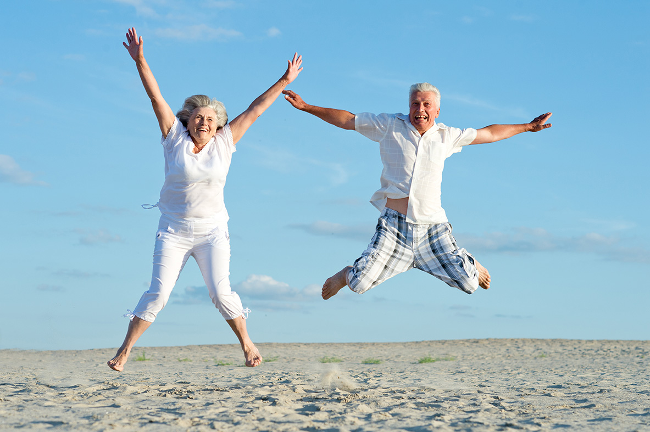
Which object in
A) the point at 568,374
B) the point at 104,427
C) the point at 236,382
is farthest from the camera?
the point at 568,374

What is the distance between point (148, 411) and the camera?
5770 millimetres

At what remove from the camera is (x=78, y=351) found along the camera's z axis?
23.4 m

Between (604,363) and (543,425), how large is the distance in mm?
11643

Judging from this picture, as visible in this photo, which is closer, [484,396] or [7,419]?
[7,419]

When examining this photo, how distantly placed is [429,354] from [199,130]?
54.2 ft

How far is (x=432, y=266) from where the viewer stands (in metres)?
6.91

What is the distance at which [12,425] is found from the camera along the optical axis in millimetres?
5297

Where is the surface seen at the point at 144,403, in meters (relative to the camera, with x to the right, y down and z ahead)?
(-1.89, 1.96, 6.20)

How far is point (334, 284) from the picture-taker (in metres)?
6.99

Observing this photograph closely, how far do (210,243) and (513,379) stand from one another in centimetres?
753

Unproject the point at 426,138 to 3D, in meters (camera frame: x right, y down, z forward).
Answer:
(1.17, -0.90, 6.85)

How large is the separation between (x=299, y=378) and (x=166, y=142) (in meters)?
4.91

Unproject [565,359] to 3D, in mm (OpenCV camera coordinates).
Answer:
(7256, 4324, 17906)

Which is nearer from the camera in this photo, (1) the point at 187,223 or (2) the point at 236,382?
(1) the point at 187,223

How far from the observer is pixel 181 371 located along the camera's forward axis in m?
13.2

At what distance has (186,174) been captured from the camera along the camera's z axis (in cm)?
600

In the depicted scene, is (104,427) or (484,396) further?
(484,396)

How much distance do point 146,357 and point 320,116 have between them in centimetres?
1512

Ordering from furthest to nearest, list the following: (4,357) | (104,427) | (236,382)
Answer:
(4,357), (236,382), (104,427)

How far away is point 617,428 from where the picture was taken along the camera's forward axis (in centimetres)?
574

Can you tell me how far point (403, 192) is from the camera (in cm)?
675

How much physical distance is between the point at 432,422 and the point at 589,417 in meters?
1.99
